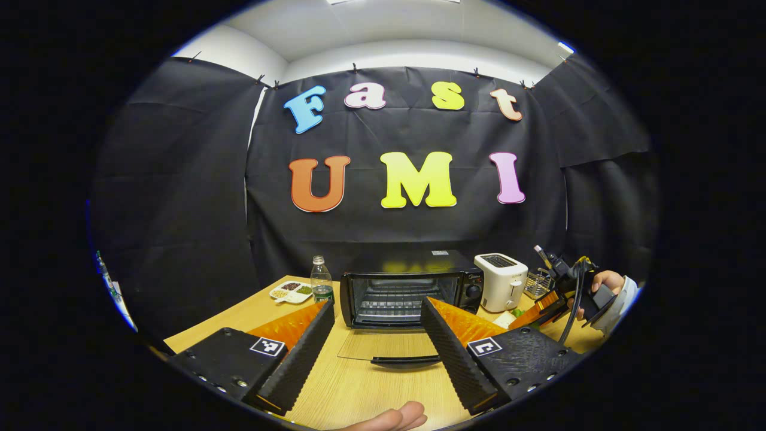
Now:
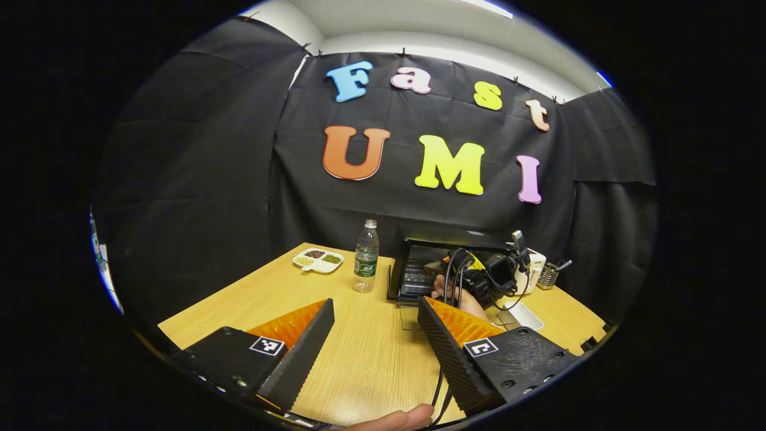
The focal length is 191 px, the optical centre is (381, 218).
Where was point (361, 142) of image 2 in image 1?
[323, 173]
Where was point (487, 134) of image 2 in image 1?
[453, 138]
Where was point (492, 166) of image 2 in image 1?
[463, 171]
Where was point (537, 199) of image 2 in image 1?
[520, 197]
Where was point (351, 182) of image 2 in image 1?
[320, 214]
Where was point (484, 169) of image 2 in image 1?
[455, 177]
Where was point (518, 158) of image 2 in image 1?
[491, 157]
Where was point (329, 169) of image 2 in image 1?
[298, 204]
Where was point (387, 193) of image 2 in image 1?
[356, 219]
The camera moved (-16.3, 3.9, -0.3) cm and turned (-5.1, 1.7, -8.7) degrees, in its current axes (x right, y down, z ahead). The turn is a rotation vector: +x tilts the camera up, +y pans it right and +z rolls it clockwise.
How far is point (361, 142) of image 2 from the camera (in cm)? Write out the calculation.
Same point in image 1: (323, 173)
Lens distortion: too large to triangulate
Depth by eye ≈ 83.9 cm
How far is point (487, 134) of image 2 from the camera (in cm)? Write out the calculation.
Same point in image 1: (453, 138)
Lens distortion: too large to triangulate
Depth by eye ≈ 83.4 cm
